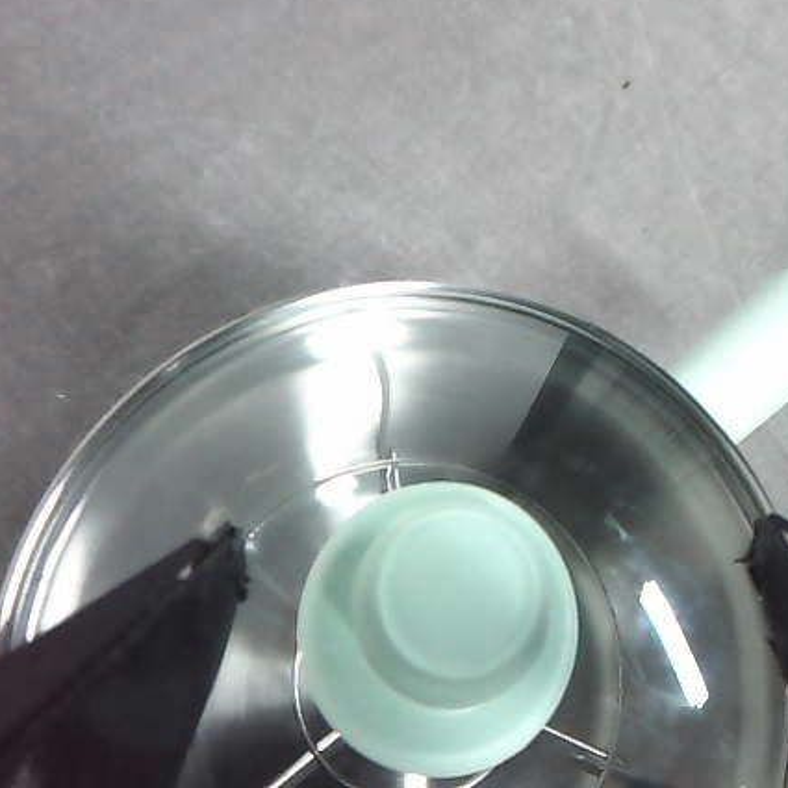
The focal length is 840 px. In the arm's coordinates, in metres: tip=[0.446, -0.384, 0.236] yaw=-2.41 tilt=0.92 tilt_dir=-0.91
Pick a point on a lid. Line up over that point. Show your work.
Lid: at (451, 401)
Spot straight below the gripper: (498, 571)
Offset right in the image ≈ -0.007 m
Offset up in the image ≈ 0.060 m
Image right, in the arm's axes = (cos(yaw), sin(yaw)) = (cos(-2.41), sin(-2.41)) = (-0.744, -0.668)
Image up, in the arm's axes = (-sin(yaw), cos(yaw)) = (0.668, -0.744)
Move = offset right × image right + offset up × image up = -0.007 × (-0.744, -0.668) + 0.060 × (0.668, -0.744) = (0.045, -0.040) m
Target = tip + move = (0.446, -0.384) + (0.045, -0.040) = (0.491, -0.424) m
Length of the move = √(0.045² + (-0.040)²) = 0.060 m
Lined up before the move (within 0.02 m)? 0.060 ≥ 0.02, so no
